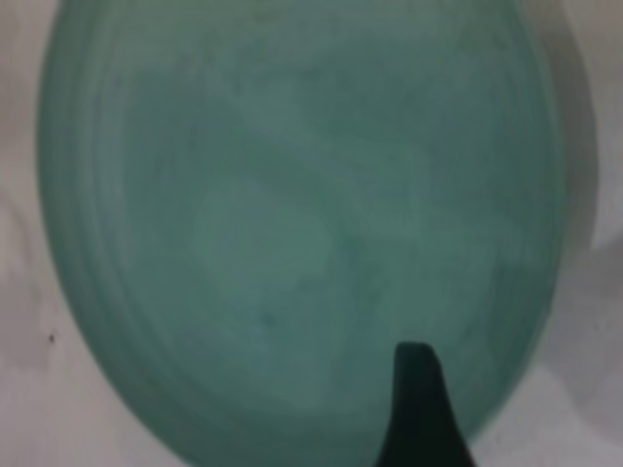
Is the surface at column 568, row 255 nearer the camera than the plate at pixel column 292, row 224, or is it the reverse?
Pretty sure it's the surface at column 568, row 255.
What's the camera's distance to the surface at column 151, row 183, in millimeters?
242 mm, roughly.
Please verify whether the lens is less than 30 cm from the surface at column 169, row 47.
yes
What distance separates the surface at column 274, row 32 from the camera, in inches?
7.7 in from the camera.
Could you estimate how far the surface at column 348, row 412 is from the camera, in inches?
Looks like 8.0 in.
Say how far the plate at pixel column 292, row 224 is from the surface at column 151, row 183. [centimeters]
Approximately 7.1 cm.
